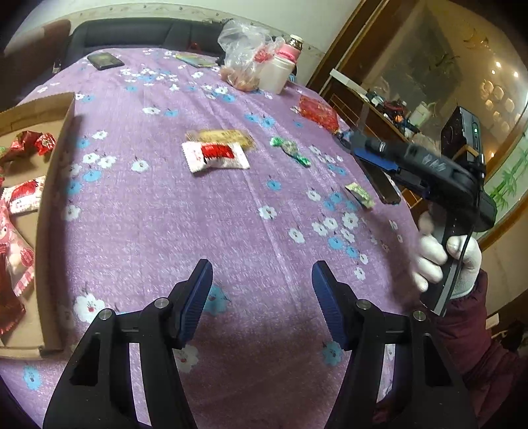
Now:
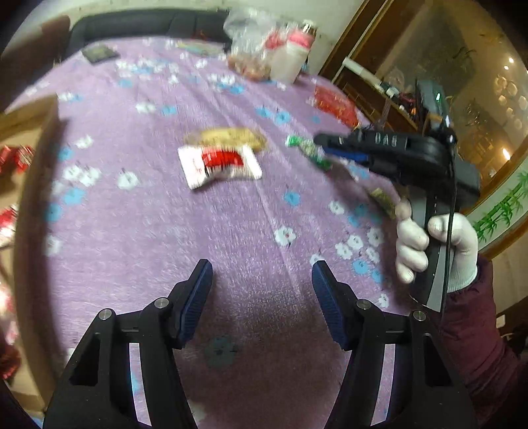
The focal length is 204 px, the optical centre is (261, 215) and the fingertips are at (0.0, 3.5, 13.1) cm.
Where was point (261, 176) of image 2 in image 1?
[249, 167]
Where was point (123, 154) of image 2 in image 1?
[134, 145]
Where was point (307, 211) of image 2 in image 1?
[287, 195]
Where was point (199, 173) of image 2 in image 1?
[199, 160]
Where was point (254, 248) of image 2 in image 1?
[242, 219]
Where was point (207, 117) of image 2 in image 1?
[203, 120]
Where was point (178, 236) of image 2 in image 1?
[181, 207]
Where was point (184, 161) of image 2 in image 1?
[187, 152]
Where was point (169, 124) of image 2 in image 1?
[171, 123]
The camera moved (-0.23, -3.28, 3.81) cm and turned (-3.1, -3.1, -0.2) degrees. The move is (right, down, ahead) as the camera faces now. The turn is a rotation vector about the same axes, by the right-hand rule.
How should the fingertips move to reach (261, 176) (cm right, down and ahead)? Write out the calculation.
In image 1: (249, 167)
Lens distortion: small
Without the rotation = (249, 167) rotated by (3.1, 3.1, 0.2) degrees = (260, 155)
Parallax in y = 155 - 176 = -21 px
Pixels from centre = 155 - 215 = -60 px
Depth = (focal length * move down - pixels from centre * move ahead) / parallax = (204 * (-3.28) - (-60) * 3.81) / (-21) = (-669.12 - (-228.6)) / (-21) = -440.52 / (-21) = 21.0 cm
Right of the camera = (x - centre x) * depth / focal length = (261 - 261) * 21.0 / 204 = 0.0 cm
Down from the camera = (y - centre y) * depth / focal length = (176 - 215) * 21.0 / 204 = -4.0 cm
Offset = (right, down, depth) - fingertips = (0.0, -4.0, 21.0) - (0.0, 3.5, 13.1) = (0.0, -7.5, 7.9) cm
Would the fingertips close on that exact spot? no
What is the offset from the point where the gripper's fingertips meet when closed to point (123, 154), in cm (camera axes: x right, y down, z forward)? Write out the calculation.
In image 1: (134, 145)
Lens distortion: large, but it mostly cancels out here
Without the rotation = (134, 145) rotated by (3.1, 3.1, 0.2) degrees = (147, 134)
Parallax in x = 147 - 123 = 24 px
Pixels from centre = 147 - 261 = -114 px
Depth = (focal length * move right - pixels from centre * move ahead) / parallax = (204 * (-0.23) - (-114) * 3.81) / 24 = (-46.92 - (-434.34)) / 24 = 387.42 / 24 = 16.1 cm
Right of the camera ~ -13.7 cm
Down from the camera ~ -6.1 cm
Offset = (right, down, depth) - fingertips = (-13.7, -6.1, 16.1) - (0.0, 3.5, 13.1) = (-13.7, -9.6, 3.0) cm
Would the fingertips close on that exact spot? no
